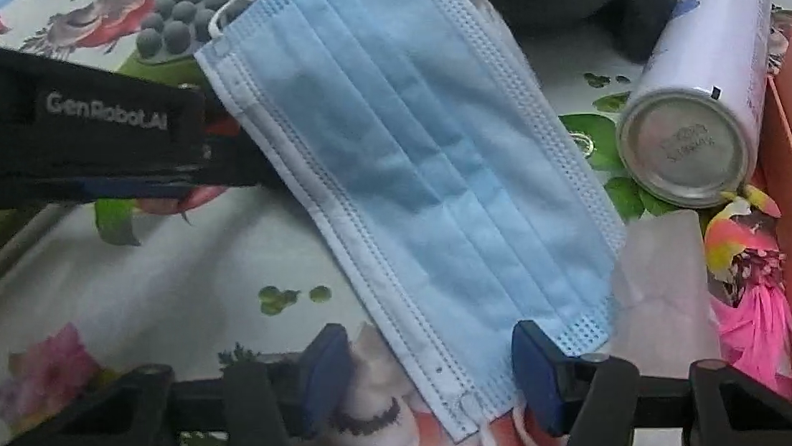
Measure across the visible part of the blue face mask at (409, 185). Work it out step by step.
Real span ~ 9.3 cm
Edge pixels: (327, 241), (542, 95)
Span in pixels = sqrt((542 - 327)**2 + (241 - 95)**2) = 260 px
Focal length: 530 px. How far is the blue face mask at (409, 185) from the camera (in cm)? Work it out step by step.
Distance from the camera = focal length * real span / span in pixels = 530 * 9.3 / 260 = 19.0 cm
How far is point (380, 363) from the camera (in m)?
0.168
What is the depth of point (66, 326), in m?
0.173
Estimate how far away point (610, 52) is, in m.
0.282
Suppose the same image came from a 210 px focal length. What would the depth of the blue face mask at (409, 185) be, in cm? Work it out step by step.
Distance from the camera = focal length * real span / span in pixels = 210 * 9.3 / 260 = 7.5 cm
